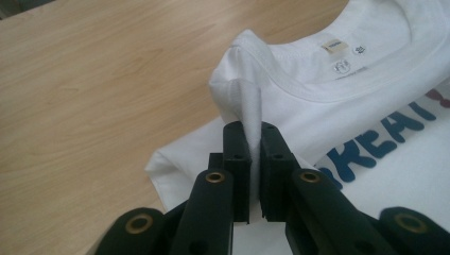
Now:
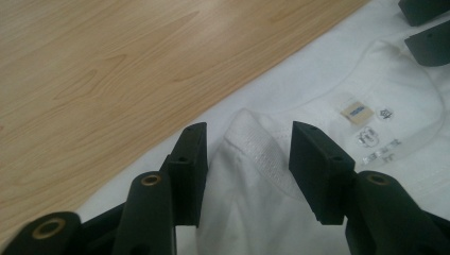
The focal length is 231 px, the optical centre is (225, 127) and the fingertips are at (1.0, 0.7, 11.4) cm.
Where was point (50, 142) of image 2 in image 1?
[110, 101]
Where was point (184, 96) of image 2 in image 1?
[202, 78]
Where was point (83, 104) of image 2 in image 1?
[132, 79]
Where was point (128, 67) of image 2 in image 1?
[164, 57]
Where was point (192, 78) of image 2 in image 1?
[209, 67]
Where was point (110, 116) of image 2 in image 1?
[152, 87]
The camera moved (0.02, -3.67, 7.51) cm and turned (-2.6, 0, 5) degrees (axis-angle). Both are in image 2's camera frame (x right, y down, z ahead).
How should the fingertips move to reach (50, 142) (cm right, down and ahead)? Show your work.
In image 1: (110, 101)
Lens distortion: small
Corrected for the turn = (110, 101) rotated by (2.6, 0, -5) degrees = (107, 101)
Parallax in x = 107 − 50 = 57 px
Pixels from centre = 107 − 225 = -118 px
Depth = (focal length × move right − pixels from centre × move ahead) / parallax = (231 × 0.02 − (-118) × 7.51) / 57 = (4.62 − (-886.18)) / 57 = 890.8 / 57 = 15.6 cm
Right of the camera ≈ -12.0 cm
Down from the camera ≈ 1.0 cm
From the fingertips = (right, down, depth) − fingertips = (-12.0, 1.0, 15.6) − (1.0, 0.7, 11.4) = (-13.0, 0.3, 4.2) cm
Between the fingers? no
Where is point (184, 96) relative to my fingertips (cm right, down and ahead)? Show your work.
In image 1: (202, 78)
Lens distortion: small
Corrected for the turn = (202, 78) rotated by (2.6, 0, -5) degrees = (197, 69)
Parallax in y = 69 − 96 = -27 px
Pixels from centre = 69 − 127 = -58 px
Depth = (focal length × move down − pixels from centre × move ahead) / parallax = (231 × (-3.67) − (-58) × 7.51) / (-27) = (-847.77 − (-435.58)) / (-27) = -412.19 / (-27) = 15.3 cm
Right of the camera = (x − centre x) × depth / focal length = (184 − 225) × 15.3 / 231 = -2.7 cm
Down from the camera = (y − centre y) × depth / focal length = (96 − 127) × 15.3 / 231 = -2.1 cm
From the fingertips = (right, down, depth) − fingertips = (-2.7, -2.1, 15.3) − (1.0, 0.7, 11.4) = (-3.7, -2.8, 3.9) cm
Between the fingers? no
